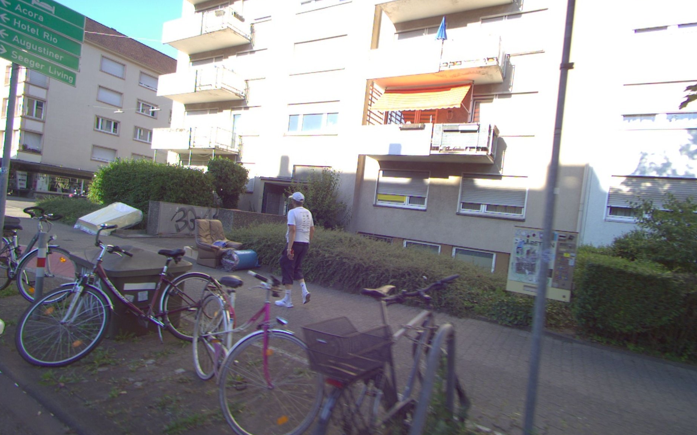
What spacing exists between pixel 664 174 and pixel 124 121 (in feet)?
141

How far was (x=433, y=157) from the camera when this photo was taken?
43.3 ft

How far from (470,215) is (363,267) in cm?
745

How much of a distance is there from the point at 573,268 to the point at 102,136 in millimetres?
42343

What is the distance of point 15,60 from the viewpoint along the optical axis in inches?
193

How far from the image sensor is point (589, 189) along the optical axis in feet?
38.0

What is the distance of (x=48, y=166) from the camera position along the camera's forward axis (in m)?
32.2

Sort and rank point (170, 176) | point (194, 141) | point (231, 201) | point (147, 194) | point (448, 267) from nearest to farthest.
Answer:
point (448, 267) < point (170, 176) < point (147, 194) < point (231, 201) < point (194, 141)

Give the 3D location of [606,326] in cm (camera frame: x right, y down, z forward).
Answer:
(366, 150, 519)

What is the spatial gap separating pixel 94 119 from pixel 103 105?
160 centimetres

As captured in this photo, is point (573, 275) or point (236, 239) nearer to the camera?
point (573, 275)

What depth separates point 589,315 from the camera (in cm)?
517

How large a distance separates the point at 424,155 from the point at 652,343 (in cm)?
877

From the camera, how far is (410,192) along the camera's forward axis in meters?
14.8

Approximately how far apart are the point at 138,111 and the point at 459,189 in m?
38.4

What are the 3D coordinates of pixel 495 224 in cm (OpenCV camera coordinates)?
(515, 23, 1294)

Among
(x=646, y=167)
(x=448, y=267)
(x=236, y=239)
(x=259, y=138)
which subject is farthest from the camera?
(x=259, y=138)

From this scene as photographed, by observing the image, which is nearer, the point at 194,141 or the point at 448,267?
the point at 448,267

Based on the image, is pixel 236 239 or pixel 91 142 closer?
pixel 236 239

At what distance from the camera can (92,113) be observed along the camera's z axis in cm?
3569

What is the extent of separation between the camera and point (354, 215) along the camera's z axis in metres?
15.6

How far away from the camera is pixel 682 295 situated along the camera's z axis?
4646 millimetres

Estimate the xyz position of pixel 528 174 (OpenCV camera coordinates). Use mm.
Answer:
(6084, -1403, 12498)
